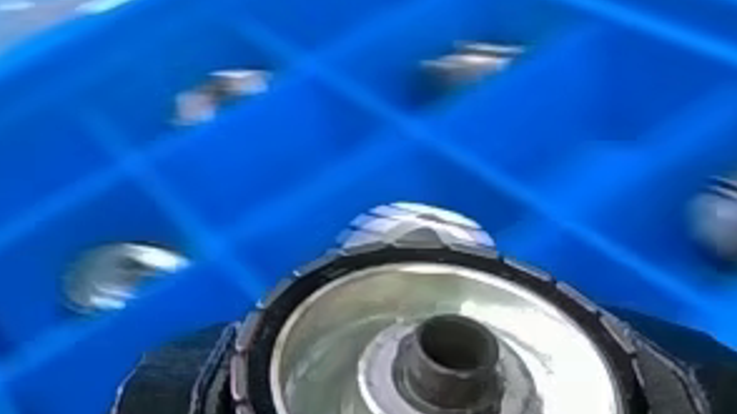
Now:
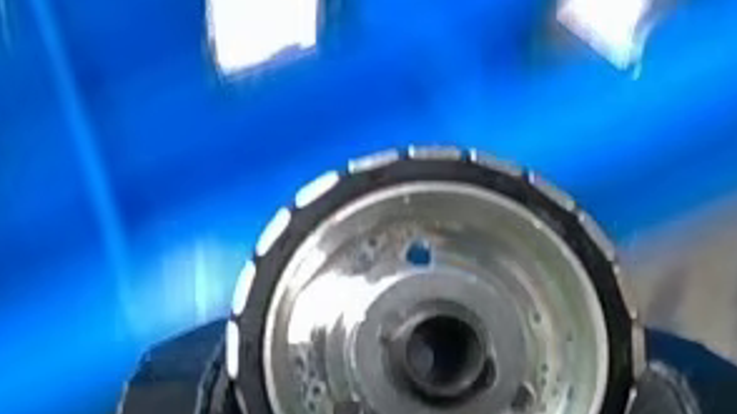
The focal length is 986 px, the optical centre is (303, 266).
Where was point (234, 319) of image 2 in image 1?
moved
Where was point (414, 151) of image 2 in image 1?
moved
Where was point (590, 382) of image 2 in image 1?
moved
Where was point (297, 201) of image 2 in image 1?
moved
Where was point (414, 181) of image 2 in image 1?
moved
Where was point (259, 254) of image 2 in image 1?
moved
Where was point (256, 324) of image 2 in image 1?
moved
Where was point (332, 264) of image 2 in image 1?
moved
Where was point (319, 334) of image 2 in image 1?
moved
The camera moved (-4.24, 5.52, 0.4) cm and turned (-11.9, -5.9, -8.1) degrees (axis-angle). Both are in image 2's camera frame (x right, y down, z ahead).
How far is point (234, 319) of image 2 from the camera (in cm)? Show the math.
Same point in image 1: it moved, so can't triangulate
Estimated depth ≈ 8.5 cm
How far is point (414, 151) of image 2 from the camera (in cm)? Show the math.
Same point in image 1: it moved, so can't triangulate
Estimated depth ≈ 8.5 cm
